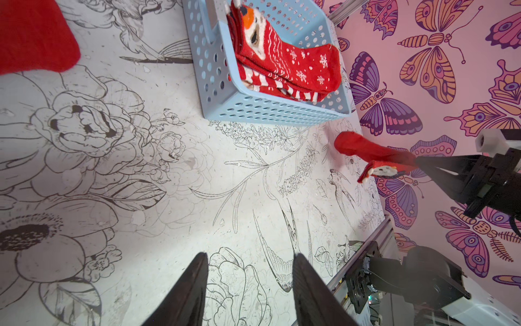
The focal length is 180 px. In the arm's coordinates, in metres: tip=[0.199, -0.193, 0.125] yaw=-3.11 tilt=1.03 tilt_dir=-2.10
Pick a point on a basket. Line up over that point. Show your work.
Basket: pixel (301, 23)
Spot straight below the gripper: (173, 248)
Error right in the picture ≈ 0.181 m
Error up in the picture ≈ 0.387 m
Picture right, in the arm's axes = (cos(yaw), sin(yaw)) = (cos(-3.11), sin(-3.11)) = (-1.000, -0.032)
Picture up, in the arm's axes = (-sin(yaw), cos(yaw)) = (0.032, -1.000)
Move = error right · picture right + error up · picture up = 0.181 · (-1.000, -0.032) + 0.387 · (0.032, -1.000) = (-0.169, -0.393) m
New position = tip + move = (0.199, -0.193) + (-0.169, -0.393) = (0.030, -0.586) m
Length of the move = √((-0.169)² + (-0.393)²) = 0.428 m
Lined up before moving (within 0.02 m)? 0.428 ≥ 0.02, so no
